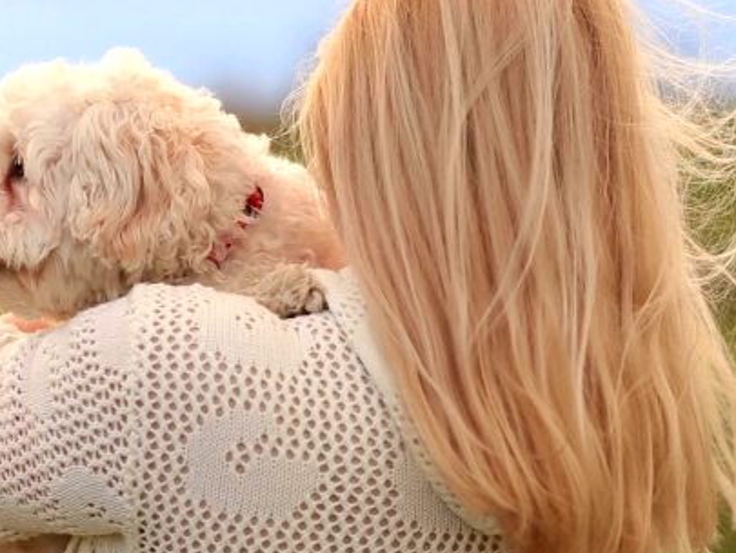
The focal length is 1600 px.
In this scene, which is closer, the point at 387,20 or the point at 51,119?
the point at 387,20

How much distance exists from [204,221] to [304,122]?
542mm

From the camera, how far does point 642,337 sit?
2312mm

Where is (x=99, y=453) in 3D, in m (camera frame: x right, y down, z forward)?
(-0.35, 0.23, 2.09)

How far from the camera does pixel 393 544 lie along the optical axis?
221cm

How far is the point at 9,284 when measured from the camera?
2.94m

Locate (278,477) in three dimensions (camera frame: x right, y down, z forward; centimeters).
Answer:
(-12, 27, 212)

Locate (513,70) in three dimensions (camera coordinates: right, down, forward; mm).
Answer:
(206, -292, 2261)

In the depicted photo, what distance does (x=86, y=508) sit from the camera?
212 cm

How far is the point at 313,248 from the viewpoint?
2943 millimetres

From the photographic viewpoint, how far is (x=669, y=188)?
239 centimetres

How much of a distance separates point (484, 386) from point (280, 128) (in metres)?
0.84

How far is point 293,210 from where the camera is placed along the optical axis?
2944mm

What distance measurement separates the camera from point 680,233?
94.4 inches

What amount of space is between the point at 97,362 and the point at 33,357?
0.44 feet

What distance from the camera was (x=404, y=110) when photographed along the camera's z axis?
2.24 metres

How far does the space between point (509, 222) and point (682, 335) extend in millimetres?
328

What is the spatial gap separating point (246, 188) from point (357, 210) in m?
0.70

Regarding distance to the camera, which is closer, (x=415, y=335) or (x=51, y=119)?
(x=415, y=335)

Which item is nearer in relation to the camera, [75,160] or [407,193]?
[407,193]

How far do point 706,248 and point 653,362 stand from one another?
2.04ft
